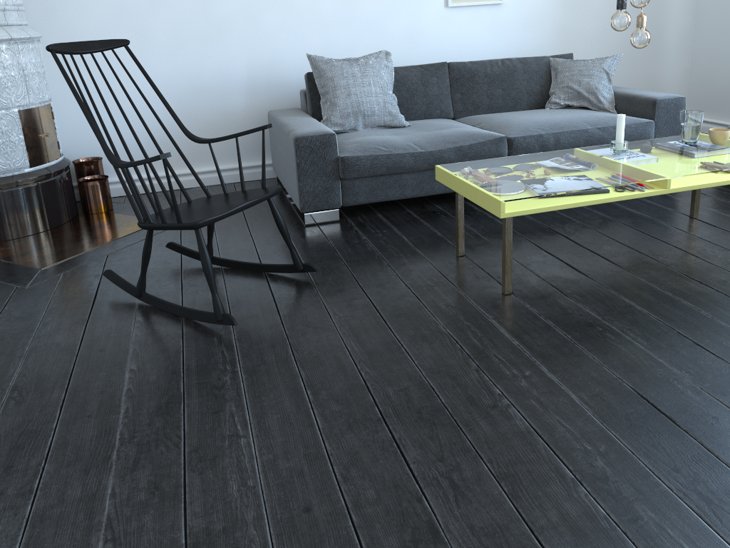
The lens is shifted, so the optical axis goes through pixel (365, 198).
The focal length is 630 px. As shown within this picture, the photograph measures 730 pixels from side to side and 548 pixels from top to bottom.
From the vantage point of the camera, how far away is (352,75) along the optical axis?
3677 mm

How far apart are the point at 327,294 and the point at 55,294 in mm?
1150

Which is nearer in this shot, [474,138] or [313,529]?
[313,529]

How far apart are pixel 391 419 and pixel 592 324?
2.74ft

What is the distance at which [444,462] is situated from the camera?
1.51m

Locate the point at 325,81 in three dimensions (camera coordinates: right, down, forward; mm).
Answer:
(-232, -688, 3683)

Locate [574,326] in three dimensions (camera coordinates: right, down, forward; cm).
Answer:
(71, 43, 211)

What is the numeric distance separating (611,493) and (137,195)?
1779 mm

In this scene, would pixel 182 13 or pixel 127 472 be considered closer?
pixel 127 472

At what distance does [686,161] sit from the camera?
30.9ft

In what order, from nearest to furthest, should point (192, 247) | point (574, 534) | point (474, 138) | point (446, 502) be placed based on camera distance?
point (574, 534) → point (446, 502) → point (192, 247) → point (474, 138)

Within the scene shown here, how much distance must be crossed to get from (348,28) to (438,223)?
1701 millimetres

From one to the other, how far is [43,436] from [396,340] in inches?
41.9

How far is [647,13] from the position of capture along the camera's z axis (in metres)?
4.83

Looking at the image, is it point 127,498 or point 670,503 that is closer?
point 670,503

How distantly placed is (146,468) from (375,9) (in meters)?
3.37

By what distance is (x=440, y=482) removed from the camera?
4.76ft

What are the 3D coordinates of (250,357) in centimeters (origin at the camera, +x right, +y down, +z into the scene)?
(-37, 51, 204)

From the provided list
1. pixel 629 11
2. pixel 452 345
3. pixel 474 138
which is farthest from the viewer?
pixel 629 11

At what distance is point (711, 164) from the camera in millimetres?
9123

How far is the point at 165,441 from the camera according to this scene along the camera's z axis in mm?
1651

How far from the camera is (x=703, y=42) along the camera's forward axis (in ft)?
16.0

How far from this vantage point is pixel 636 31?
2460mm
